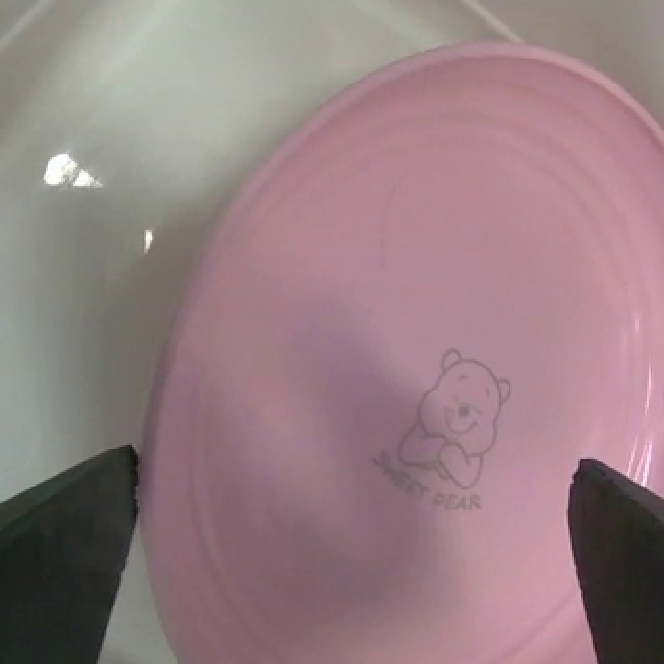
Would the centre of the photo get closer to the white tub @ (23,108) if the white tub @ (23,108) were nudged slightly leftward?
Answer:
no
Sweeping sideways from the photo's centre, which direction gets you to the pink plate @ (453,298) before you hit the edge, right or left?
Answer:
right
